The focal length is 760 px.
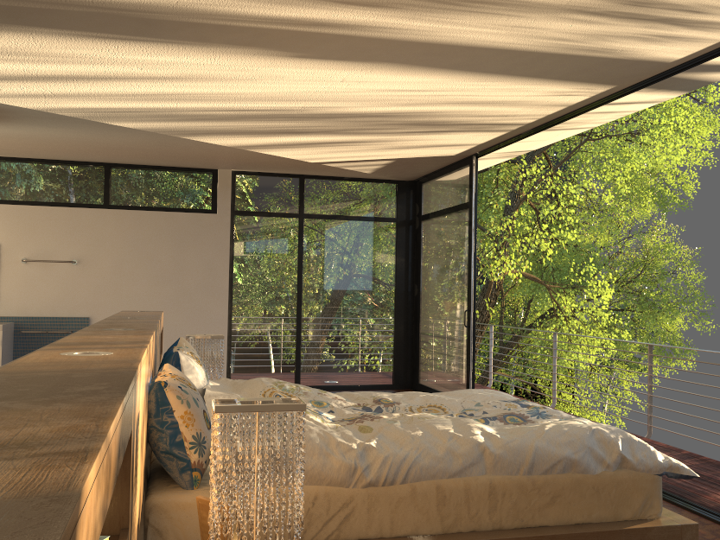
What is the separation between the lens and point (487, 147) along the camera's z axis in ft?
22.6

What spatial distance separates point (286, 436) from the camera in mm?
2068

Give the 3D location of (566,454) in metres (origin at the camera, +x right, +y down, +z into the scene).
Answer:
(0.81, 0.73, 2.99)

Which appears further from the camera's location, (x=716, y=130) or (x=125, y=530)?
(x=716, y=130)

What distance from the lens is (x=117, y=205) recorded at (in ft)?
27.3

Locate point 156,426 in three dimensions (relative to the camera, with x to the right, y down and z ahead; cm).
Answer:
(-71, 54, 269)

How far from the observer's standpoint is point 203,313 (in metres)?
8.44

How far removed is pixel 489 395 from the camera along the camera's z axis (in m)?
4.22

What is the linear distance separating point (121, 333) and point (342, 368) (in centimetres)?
591

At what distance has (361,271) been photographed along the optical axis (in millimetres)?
8977

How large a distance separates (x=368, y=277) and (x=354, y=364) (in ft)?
3.35

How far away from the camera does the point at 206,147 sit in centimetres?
531

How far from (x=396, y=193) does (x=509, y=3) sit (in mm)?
6321

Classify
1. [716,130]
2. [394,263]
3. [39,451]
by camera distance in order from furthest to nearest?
[716,130]
[394,263]
[39,451]

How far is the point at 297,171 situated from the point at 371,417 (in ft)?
17.2

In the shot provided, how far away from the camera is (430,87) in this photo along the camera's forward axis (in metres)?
4.06

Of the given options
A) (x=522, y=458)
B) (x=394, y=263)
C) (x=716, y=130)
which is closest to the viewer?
(x=522, y=458)

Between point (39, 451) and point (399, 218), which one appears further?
point (399, 218)

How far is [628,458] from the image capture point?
9.98 ft

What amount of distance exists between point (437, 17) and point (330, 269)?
6.15 metres

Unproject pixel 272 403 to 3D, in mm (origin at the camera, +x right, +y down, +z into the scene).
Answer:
(-233, 358, 2060)

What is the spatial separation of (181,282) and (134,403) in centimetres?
684

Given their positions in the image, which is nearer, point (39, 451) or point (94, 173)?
point (39, 451)
